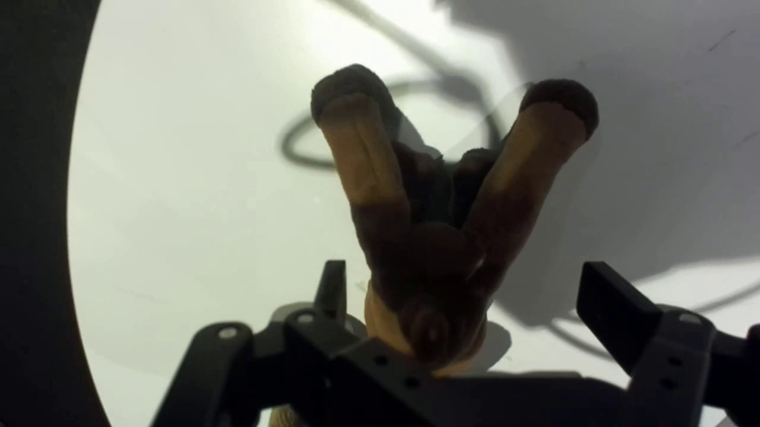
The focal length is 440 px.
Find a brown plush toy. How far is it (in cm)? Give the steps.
Position in the image: (431, 283)
Opposite edges: (321, 130), (527, 239)
Apparent span = √((527 − 321)² + (239 − 130)²) = 233 px
Actual span ≈ 9.5 cm
Distance = focal length × actual span ÷ apparent span = 440 × 9.5 ÷ 233 = 17.9 cm
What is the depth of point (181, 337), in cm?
31.1
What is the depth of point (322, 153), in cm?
23.1
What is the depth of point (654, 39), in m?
0.185
